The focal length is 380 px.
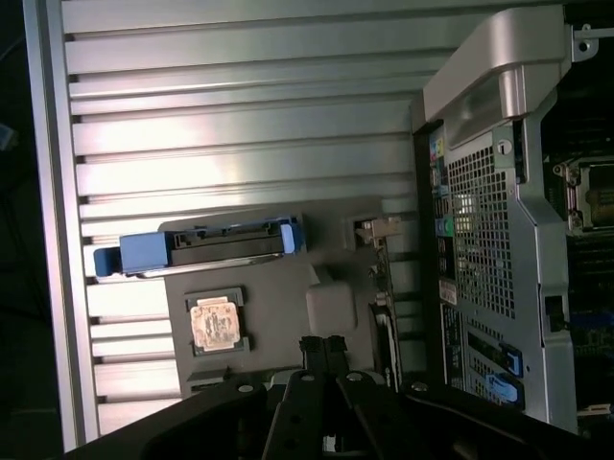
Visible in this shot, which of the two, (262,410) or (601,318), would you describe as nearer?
(262,410)

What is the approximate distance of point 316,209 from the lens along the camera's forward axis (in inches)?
14.41

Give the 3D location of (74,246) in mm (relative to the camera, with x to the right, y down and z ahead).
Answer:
(-229, 12, 370)

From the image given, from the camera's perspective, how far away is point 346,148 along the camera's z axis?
370 millimetres

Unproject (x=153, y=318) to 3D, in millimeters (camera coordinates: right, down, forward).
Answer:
(-151, 83, 371)

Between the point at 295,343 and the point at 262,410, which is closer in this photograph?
the point at 262,410

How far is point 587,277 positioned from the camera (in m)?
0.355

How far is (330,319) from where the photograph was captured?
0.228 m

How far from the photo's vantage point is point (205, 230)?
21.9 centimetres

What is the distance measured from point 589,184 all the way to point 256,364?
360 mm

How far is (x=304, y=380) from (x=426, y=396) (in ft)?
0.108

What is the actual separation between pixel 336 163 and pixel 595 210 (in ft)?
0.813

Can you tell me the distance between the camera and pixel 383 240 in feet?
0.942

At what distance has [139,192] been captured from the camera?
36.9 cm

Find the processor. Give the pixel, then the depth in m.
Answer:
[212,323], 0.351 m

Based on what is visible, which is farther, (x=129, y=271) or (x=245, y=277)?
(x=245, y=277)

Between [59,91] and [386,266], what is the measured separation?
1.159ft

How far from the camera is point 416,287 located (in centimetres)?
37.4
